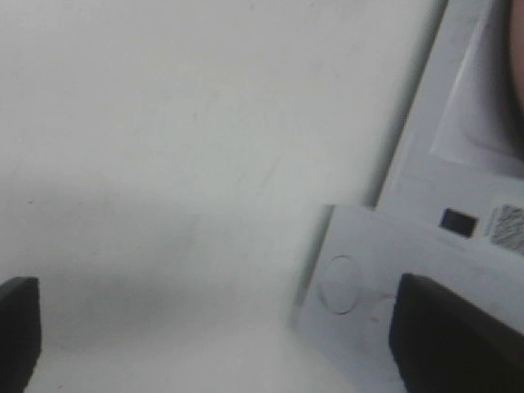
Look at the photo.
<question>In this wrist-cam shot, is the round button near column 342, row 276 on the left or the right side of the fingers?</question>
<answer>Right.</answer>
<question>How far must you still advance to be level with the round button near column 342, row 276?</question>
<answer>163 millimeters.</answer>
